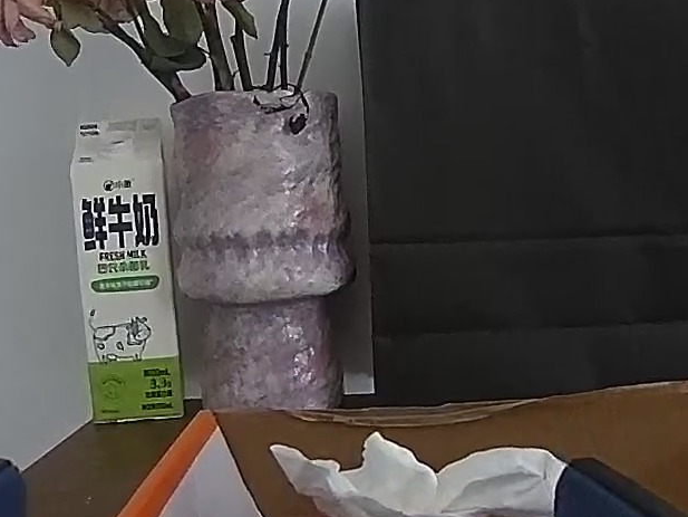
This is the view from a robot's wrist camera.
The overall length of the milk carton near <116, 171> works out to 23.1 centimeters.
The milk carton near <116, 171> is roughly 6.9 centimeters across.
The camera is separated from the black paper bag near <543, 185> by 55.7 centimeters.
